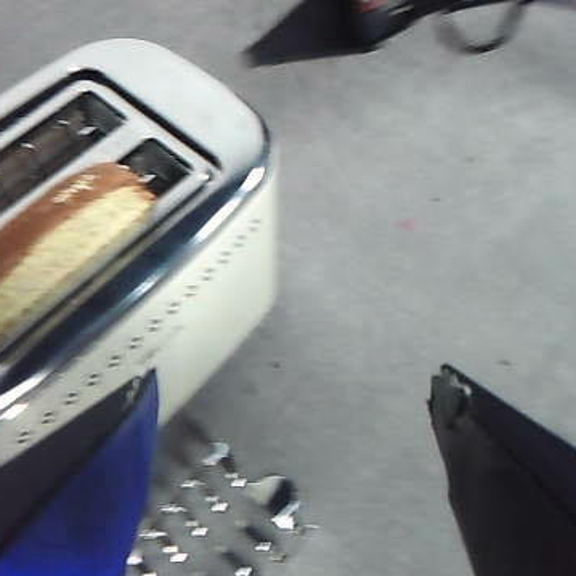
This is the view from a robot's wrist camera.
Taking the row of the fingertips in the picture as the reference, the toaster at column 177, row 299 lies above it.
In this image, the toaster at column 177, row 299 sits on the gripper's left.
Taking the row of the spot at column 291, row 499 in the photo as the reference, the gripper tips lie above it.
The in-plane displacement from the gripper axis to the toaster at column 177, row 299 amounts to 0.064 m to the left and 0.091 m down.
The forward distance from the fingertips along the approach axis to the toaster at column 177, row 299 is 0.237 m.
